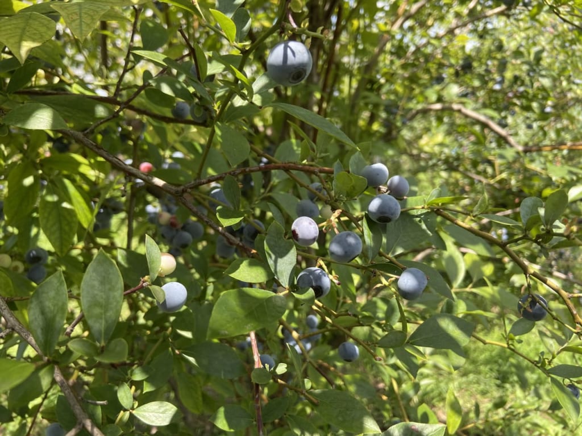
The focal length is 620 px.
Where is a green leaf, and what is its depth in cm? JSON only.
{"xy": [102, 297], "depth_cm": 28.8}
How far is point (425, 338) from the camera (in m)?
0.378
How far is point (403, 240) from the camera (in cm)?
38.5
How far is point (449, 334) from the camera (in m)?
0.378
